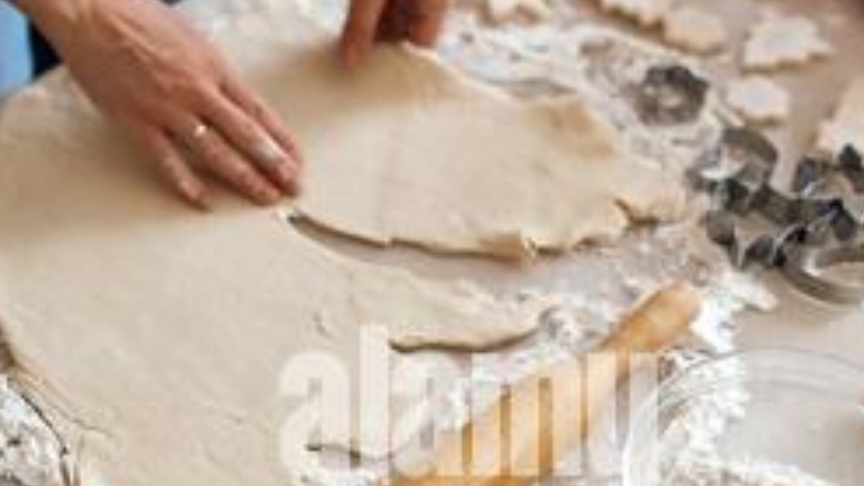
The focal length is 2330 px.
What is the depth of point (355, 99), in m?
1.32
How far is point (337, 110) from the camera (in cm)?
131.2
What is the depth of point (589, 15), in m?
1.40
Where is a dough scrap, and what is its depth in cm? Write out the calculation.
Position in the image: (257, 288)
Edge pixels: (19, 365), (627, 155)
Apparent size = √((627 − 19)² + (365 − 155)²) = 643 px
Real size ≈ 33.3 cm
Depth = focal length × real size ÷ apparent size = 2330 × 33.3 ÷ 643 = 120.7 cm
